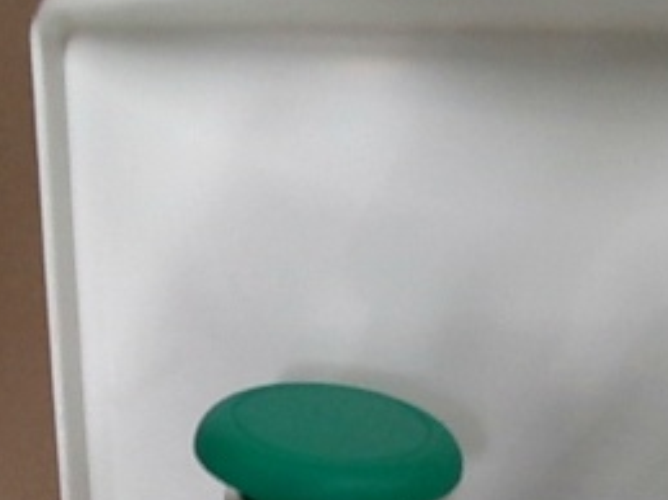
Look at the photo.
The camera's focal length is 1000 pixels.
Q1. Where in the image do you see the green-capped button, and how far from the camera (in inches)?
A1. (328,454), 5 inches

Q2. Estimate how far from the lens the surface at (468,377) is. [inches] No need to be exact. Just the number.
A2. 8

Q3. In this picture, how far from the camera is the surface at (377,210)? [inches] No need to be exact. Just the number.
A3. 8

